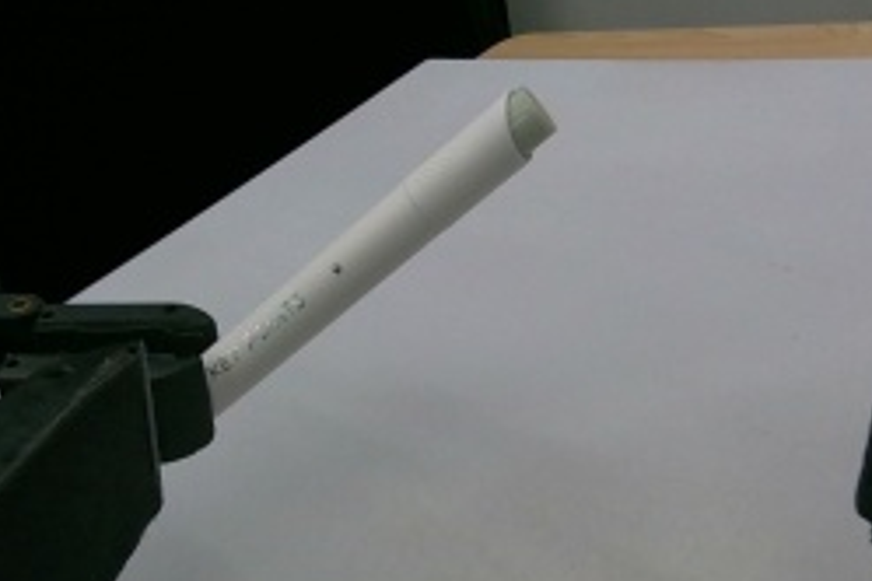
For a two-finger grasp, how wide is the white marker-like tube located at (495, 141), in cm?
1.1 centimeters.
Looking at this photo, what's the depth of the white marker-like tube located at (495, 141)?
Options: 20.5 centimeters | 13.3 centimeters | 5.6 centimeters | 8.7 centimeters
13.3 centimeters
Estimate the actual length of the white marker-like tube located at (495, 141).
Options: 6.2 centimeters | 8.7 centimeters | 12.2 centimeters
8.7 centimeters
